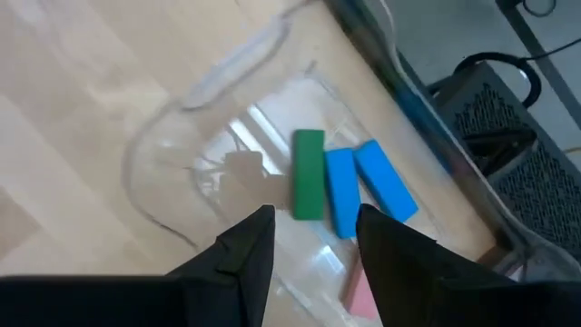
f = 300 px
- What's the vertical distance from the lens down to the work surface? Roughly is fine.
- The camera is at 25 centimetres.
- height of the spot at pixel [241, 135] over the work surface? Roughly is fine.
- Its height is 0 centimetres.
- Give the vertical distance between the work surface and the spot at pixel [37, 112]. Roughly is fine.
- It's 0 centimetres up.
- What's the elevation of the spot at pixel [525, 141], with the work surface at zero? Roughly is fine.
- Its height is 3 centimetres.
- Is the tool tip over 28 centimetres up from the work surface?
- no
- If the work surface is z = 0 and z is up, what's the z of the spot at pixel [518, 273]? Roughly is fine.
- It's 2 centimetres up.
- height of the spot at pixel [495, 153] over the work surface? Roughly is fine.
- It's 2 centimetres up.
